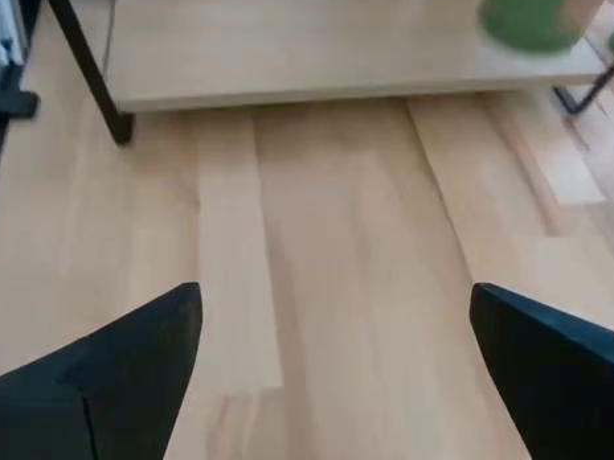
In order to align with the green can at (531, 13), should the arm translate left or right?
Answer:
Right
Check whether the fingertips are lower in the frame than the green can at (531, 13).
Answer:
Yes
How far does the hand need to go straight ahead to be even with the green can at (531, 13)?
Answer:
About 25.5 centimetres
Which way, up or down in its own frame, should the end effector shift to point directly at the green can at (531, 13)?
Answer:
Up
